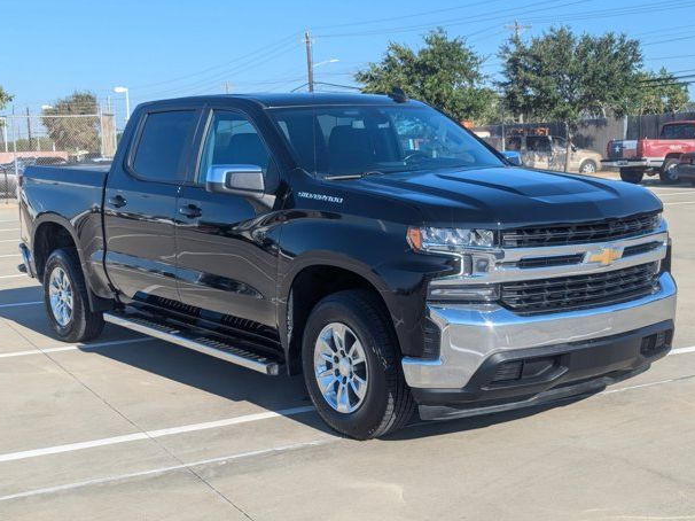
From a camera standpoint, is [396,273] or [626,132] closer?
[396,273]

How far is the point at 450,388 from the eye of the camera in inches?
185

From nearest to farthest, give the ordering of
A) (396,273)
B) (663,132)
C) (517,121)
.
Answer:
(396,273) < (663,132) < (517,121)

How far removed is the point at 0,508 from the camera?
14.5 ft

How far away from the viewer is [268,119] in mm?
5941

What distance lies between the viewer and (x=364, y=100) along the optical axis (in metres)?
6.60

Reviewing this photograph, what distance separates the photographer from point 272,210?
5603 millimetres

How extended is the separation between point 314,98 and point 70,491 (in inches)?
122

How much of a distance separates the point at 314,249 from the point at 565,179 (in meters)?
1.54

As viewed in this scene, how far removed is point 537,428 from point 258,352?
176 cm

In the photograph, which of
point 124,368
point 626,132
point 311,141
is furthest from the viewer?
point 626,132

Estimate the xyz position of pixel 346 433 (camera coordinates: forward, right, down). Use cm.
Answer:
(523, 0, 96)

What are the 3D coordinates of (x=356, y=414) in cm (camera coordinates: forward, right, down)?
(513, 5, 84)

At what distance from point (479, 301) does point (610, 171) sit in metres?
35.8

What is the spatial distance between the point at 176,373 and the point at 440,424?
2.33 m

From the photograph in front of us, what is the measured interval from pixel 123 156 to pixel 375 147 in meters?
2.25

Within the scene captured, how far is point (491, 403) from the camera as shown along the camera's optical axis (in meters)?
4.98

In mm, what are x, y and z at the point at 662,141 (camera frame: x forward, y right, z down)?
(30205, 10101, -3809)

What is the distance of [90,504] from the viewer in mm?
4447

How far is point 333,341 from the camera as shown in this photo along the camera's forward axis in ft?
17.3

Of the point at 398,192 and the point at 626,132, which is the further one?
the point at 626,132

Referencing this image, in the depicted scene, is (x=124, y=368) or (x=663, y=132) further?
(x=663, y=132)

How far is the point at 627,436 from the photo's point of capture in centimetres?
519
